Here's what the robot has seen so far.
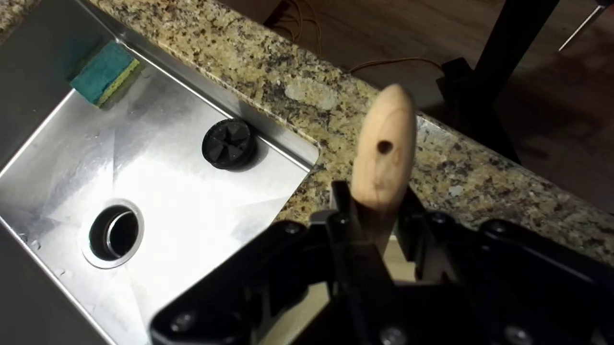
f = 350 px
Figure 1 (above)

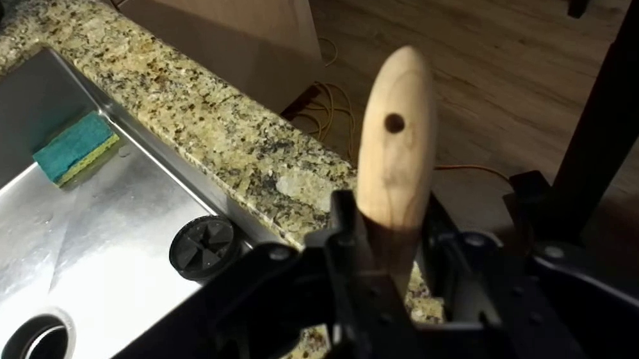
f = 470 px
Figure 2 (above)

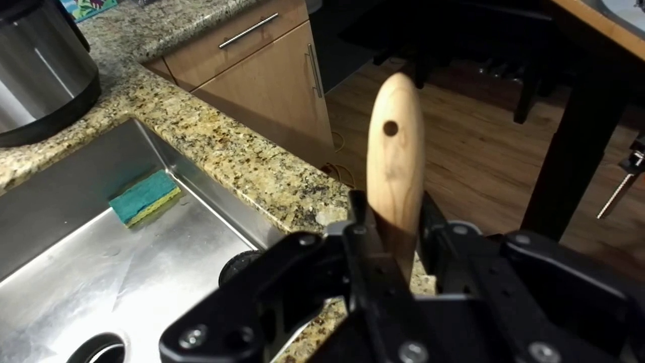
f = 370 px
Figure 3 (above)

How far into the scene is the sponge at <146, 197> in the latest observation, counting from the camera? Close to 26.8 inches.
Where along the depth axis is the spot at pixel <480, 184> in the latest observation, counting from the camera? Somewhere near 56.7 inches.
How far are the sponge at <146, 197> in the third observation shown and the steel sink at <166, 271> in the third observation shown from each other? About 6.4 inches apart.
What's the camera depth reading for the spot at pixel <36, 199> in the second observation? Maybe 26.3 inches.
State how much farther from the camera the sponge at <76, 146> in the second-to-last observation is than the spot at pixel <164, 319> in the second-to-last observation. Estimated 23.0 inches.
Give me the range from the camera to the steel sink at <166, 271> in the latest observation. Its depth is about 23.5 inches.
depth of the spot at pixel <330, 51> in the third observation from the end Approximately 53.5 inches.
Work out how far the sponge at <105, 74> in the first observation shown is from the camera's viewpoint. Close to 24.8 inches.
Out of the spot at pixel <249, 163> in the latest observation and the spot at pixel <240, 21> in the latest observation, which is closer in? The spot at pixel <249, 163> in the latest observation, it seems.
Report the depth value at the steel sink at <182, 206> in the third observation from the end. Estimated at 22.2 inches.
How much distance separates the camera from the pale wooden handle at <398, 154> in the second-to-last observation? 5.4 inches.
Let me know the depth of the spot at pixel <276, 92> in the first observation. 15.8 inches from the camera.
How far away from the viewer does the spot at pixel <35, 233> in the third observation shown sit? Roughly 24.6 inches from the viewpoint.
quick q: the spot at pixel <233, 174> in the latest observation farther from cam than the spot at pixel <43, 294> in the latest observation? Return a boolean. False
